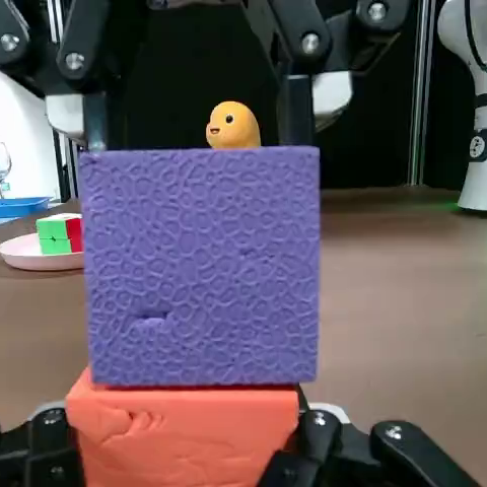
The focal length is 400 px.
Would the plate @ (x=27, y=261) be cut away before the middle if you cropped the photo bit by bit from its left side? yes
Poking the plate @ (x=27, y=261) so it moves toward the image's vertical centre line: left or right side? left
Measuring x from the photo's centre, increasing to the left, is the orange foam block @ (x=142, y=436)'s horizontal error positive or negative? positive
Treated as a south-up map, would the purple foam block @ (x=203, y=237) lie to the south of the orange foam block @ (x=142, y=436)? yes
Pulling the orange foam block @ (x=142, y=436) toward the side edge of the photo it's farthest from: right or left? right
